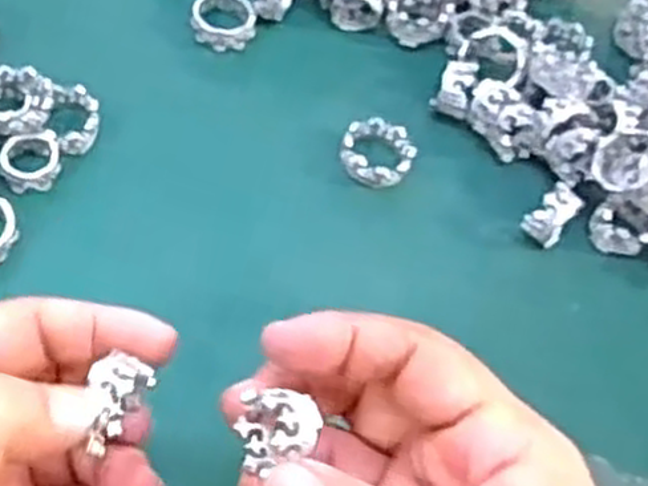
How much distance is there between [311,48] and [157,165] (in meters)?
0.09

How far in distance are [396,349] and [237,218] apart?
0.459 feet

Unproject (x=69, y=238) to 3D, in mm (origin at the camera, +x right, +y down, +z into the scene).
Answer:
(-96, -2, 355)

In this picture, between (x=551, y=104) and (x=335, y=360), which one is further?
(x=551, y=104)

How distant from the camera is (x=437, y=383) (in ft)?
0.81

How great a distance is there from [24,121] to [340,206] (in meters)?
0.13

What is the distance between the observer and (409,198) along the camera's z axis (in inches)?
15.23

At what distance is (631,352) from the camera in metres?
0.37

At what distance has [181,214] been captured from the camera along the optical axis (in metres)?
0.37

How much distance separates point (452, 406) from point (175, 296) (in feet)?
0.46

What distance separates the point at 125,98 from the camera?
0.39 metres

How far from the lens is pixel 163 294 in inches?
13.99

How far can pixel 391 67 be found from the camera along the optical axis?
1.395 ft

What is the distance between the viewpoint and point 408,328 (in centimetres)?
25.2

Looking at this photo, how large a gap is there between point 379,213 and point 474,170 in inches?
1.80

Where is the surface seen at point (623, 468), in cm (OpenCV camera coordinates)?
(9.8, 7.5, 34.9)

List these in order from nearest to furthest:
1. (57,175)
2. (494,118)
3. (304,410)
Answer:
1. (304,410)
2. (57,175)
3. (494,118)

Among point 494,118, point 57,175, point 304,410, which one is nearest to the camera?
point 304,410

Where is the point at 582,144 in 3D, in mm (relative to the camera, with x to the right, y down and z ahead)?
(99, -39, 394)

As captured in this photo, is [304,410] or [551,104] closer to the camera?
[304,410]

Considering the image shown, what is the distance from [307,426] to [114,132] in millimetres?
182

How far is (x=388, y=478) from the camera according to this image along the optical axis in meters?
0.26
